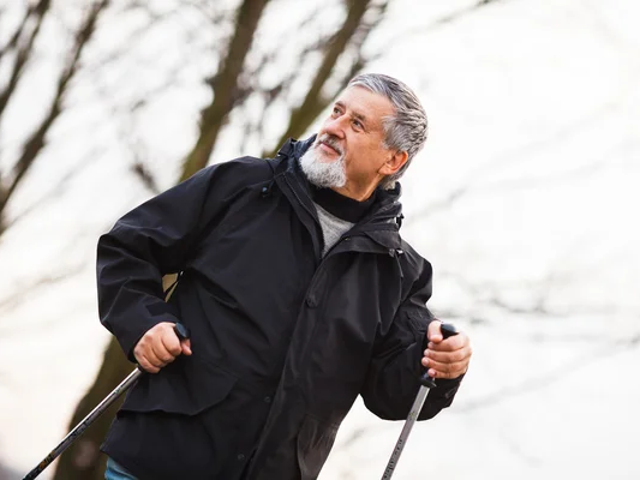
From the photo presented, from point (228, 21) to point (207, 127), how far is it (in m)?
0.84

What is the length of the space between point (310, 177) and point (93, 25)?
696 cm

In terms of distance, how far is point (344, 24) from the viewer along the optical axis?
648 cm

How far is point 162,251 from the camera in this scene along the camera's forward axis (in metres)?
2.85

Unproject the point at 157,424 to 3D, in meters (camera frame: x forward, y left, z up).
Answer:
(2.70, 0.49, -0.55)

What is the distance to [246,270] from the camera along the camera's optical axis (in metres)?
2.83

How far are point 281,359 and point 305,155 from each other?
74cm

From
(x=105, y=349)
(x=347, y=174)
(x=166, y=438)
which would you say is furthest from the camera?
(x=105, y=349)

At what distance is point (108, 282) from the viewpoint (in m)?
2.78

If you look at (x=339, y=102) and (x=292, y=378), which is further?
(x=339, y=102)

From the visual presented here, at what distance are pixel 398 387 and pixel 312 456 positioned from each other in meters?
0.36

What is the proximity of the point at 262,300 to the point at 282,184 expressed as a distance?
16.6 inches

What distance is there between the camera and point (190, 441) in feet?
8.78

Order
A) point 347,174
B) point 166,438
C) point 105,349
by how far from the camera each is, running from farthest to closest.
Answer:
1. point 105,349
2. point 347,174
3. point 166,438

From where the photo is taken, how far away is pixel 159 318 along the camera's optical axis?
8.95ft

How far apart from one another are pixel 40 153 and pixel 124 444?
755 cm

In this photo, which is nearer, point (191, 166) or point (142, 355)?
point (142, 355)

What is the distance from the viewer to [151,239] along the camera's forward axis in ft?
9.24

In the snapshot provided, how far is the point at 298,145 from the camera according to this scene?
3211mm

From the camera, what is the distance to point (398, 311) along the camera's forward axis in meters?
3.09

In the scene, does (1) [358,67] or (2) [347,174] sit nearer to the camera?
(2) [347,174]

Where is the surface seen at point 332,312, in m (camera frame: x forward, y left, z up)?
(2.82, -0.04, -0.23)

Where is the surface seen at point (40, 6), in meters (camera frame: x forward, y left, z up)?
(9.14, 2.84, 2.37)
